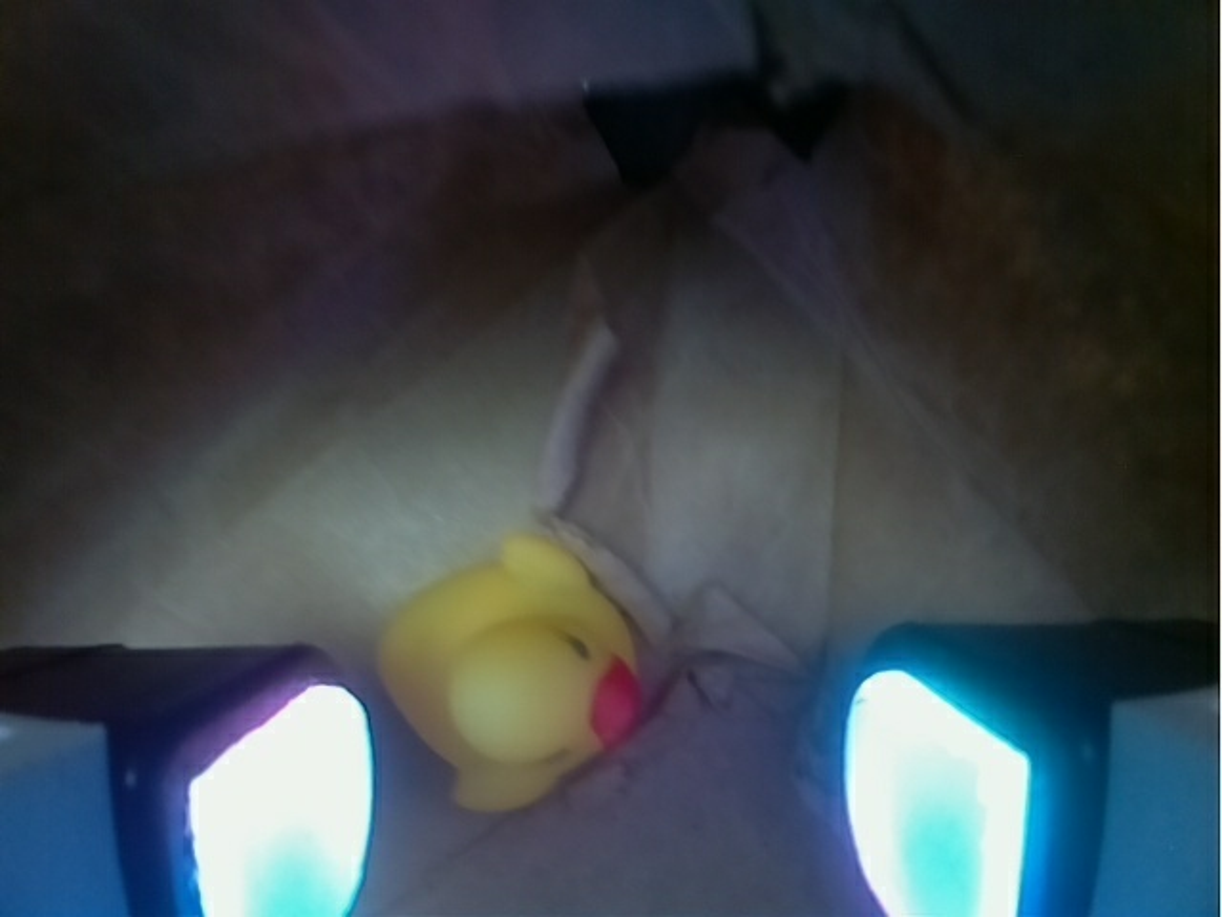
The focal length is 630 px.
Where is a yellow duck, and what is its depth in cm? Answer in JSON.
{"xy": [506, 663], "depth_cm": 8.8}
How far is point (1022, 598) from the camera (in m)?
0.09
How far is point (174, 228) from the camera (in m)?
0.08
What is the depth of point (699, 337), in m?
0.10
